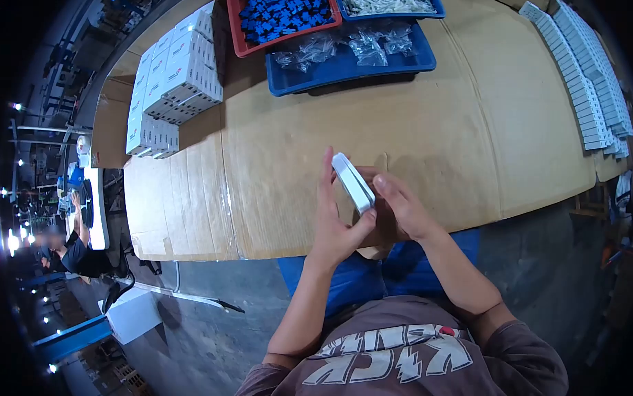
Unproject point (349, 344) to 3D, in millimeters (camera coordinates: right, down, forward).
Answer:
(53, 243, 287)

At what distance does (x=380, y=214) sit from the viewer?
0.375 metres

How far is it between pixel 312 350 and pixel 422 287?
261 mm

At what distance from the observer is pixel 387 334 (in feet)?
0.919

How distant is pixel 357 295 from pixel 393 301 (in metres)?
0.083

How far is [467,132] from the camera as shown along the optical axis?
348mm

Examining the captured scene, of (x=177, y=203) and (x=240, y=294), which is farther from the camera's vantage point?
(x=240, y=294)

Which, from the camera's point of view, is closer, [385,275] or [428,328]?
[428,328]

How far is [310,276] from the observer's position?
33.8 centimetres

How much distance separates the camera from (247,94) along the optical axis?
0.449 m

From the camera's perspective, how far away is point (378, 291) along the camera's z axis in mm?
395

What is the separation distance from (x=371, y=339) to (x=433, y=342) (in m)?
0.102

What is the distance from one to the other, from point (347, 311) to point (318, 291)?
0.325 ft

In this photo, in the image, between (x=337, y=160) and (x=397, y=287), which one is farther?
(x=397, y=287)

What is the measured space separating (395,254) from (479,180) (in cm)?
25.5

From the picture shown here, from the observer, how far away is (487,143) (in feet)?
1.102

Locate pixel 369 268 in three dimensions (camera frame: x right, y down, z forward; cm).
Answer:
(11.9, 15.7, 44.8)

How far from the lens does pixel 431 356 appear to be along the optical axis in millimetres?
200

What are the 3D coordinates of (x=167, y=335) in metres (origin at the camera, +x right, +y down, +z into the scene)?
(-1.712, 1.530, 1.570)

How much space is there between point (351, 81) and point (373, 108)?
7.5 centimetres

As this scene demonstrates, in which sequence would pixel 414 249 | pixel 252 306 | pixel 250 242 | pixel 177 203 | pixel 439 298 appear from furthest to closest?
pixel 252 306
pixel 177 203
pixel 250 242
pixel 414 249
pixel 439 298

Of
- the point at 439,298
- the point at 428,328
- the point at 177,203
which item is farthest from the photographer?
the point at 177,203

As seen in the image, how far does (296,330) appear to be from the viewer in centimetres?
33.4
